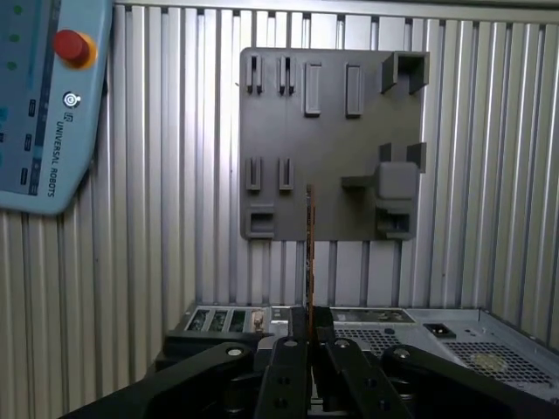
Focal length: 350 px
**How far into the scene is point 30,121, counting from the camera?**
14.0 inches

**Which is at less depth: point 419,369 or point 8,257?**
point 419,369

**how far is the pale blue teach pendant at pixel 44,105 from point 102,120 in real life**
2.2 inches

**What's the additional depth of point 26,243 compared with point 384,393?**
12.3 inches

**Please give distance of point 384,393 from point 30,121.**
16.5 inches

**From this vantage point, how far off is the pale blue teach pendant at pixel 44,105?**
14.0 inches

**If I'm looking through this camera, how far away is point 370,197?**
15.7 inches

